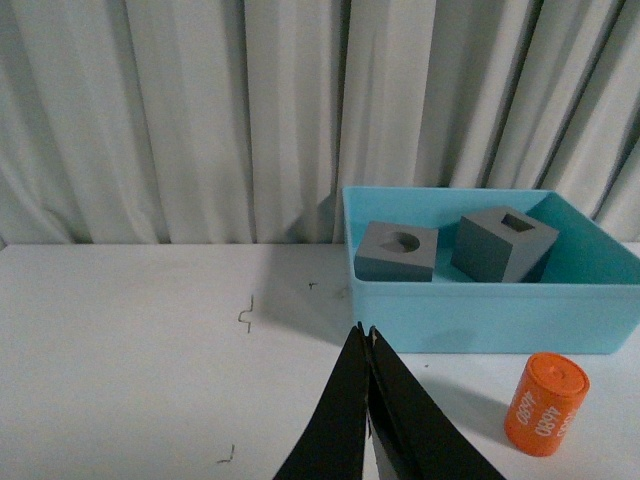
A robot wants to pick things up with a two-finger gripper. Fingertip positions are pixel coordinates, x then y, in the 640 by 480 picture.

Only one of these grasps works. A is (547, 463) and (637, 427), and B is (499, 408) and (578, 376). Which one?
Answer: B

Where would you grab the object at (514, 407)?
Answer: [[505, 376], [591, 422]]

